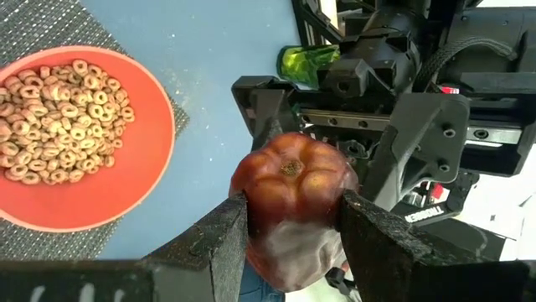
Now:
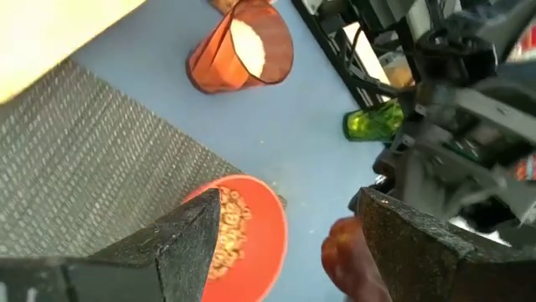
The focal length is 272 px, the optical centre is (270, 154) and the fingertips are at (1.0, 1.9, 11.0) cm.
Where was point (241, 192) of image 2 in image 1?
[123, 83]
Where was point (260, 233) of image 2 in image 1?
[141, 142]
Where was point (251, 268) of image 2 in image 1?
[120, 180]
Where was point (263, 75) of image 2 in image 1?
out of view
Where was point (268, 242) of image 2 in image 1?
[148, 155]
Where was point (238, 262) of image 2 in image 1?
[102, 169]
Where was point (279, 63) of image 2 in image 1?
out of view
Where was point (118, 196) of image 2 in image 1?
out of view
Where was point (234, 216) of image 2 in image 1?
[105, 111]
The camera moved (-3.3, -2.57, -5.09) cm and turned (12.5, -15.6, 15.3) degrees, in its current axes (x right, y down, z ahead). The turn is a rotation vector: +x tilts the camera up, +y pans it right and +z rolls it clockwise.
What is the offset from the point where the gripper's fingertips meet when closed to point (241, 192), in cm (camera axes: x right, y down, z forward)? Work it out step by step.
Match in image 1: (123, 83)
Lens distortion: small
Without the rotation = (123, 83) rotated by (-12.5, 15.6, -15.3) degrees = (205, 174)
Parallax in x = 205 - 241 = -36 px
Pixels from centre = 205 - 270 = -65 px
Depth = (focal length * move right - pixels from centre * move ahead) / parallax = (272 * (-3.3) - (-65) * (-5.09)) / (-36) = (-897.6 - 330.85) / (-36) = -1228.45 / (-36) = 34.1 cm
Right of the camera = (x - centre x) * depth / focal length = (241 - 270) * 34.1 / 272 = -3.6 cm
Down from the camera = (y - centre y) * depth / focal length = (192 - 154) * 34.1 / 272 = 4.8 cm
From the fingertips = (right, down, depth) - fingertips = (-3.6, 4.8, 34.1) - (1.0, 1.9, 11.0) = (-4.6, 2.9, 23.1) cm
If I closed now, would that point be between the fingertips? no
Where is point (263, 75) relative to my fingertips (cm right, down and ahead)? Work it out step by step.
Match in image 1: out of view, so can't triangulate
Depth by eye ≈ 30.3 cm
Right of the camera = (x - centre x) * depth / focal length = (263 - 270) * 30.3 / 272 = -0.8 cm
Down from the camera = (y - centre y) * depth / focal length = (75 - 154) * 30.3 / 272 = -8.8 cm
From the fingertips = (right, down, depth) - fingertips = (-0.8, -8.8, 30.3) - (1.0, 1.9, 11.0) = (-1.8, -10.7, 19.3) cm
If I closed now, would that point be between the fingertips? no
